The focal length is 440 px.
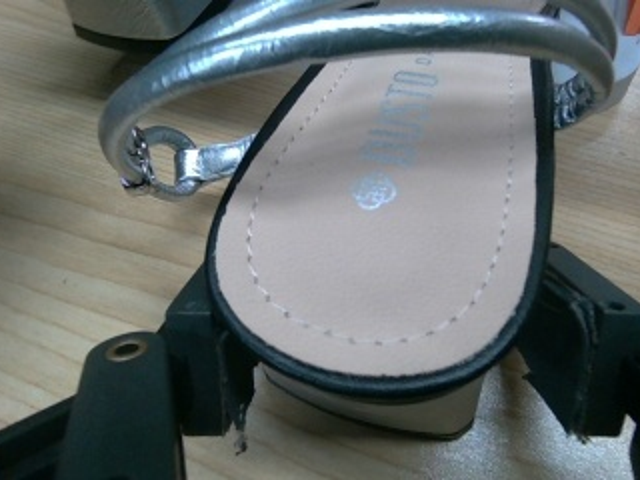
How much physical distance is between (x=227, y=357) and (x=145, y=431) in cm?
2.0

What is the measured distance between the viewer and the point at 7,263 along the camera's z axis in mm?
139

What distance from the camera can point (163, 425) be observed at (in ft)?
0.164

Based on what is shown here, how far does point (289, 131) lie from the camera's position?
0.271 ft

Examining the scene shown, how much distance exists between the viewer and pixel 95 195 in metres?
0.149

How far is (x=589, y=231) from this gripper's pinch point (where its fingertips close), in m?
0.059

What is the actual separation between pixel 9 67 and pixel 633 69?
0.792 feet

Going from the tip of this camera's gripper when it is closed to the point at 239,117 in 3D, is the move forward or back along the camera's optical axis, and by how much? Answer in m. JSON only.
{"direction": "forward", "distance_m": 0.047}

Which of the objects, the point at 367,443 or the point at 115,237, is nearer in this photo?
the point at 367,443

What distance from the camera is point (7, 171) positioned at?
6.33 inches

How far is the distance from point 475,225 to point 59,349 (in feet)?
0.372

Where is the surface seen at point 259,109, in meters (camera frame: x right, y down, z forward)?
(-0.022, -0.047, 0.159)

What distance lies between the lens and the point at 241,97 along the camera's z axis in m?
0.164

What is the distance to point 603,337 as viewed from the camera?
61 mm

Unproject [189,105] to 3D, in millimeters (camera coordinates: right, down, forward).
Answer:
(-49, -51, 166)

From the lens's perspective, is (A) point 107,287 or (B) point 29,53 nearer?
(A) point 107,287

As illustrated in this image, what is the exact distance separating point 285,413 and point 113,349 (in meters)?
0.052

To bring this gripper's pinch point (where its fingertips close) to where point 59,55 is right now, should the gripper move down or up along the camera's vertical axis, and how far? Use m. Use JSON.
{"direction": "up", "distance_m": 0.087}

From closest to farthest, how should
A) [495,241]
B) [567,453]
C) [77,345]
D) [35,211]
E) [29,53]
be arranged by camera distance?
1. [495,241]
2. [567,453]
3. [77,345]
4. [35,211]
5. [29,53]

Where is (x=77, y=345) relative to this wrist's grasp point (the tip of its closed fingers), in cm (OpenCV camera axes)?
(-8.1, 2.2, 0.9)

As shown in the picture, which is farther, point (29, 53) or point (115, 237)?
point (29, 53)

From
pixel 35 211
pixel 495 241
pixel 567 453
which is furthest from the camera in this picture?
pixel 35 211

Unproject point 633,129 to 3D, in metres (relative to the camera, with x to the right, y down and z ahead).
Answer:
(0.099, -0.035, 0.131)

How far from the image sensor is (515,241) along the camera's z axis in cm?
6.2

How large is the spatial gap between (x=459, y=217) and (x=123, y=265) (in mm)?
104

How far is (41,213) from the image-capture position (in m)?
0.148

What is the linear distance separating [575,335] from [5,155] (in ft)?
0.622
